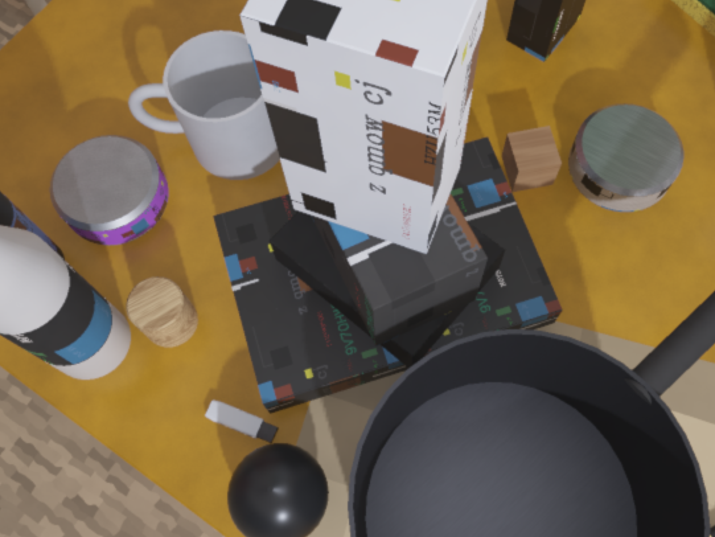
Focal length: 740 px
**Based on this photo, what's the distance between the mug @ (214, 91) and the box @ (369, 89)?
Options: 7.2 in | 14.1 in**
14.1 in

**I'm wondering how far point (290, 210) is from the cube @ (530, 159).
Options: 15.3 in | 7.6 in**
7.6 in

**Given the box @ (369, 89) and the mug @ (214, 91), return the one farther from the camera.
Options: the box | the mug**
the mug

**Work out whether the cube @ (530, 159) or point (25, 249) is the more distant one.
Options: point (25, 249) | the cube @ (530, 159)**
the cube @ (530, 159)

